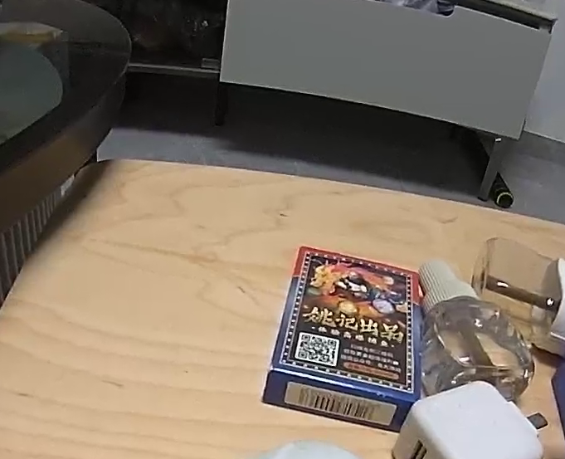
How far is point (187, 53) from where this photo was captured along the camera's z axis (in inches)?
50.25

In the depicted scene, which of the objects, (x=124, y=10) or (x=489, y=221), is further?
(x=124, y=10)

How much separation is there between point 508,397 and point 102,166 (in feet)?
0.908

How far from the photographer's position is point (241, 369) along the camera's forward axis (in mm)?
246

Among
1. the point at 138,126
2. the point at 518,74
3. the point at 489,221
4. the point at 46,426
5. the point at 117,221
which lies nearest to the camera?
the point at 46,426

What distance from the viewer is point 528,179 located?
1.532 m

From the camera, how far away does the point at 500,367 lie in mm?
245

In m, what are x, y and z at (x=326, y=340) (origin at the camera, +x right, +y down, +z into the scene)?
(0.017, 0.043, 0.241)

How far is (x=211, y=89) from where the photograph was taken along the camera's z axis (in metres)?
1.598

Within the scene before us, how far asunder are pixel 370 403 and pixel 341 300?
0.054 metres

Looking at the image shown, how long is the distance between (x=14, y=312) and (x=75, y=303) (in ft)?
0.092

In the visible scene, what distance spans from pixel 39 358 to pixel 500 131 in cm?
114.7

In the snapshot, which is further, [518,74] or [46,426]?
[518,74]

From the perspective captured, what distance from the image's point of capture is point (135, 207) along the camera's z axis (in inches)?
13.60

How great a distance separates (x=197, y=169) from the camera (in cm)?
39.5

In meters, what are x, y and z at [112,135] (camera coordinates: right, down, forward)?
(-0.370, -0.218, 1.337)

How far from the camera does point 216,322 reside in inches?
10.61

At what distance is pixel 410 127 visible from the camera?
5.275 ft

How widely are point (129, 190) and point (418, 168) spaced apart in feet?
3.743

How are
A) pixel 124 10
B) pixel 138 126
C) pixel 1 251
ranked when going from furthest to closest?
1. pixel 138 126
2. pixel 124 10
3. pixel 1 251

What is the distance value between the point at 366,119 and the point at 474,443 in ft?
4.799

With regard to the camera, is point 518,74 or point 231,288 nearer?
point 231,288

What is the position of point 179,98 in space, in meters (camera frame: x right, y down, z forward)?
(-0.254, -0.341, 1.548)
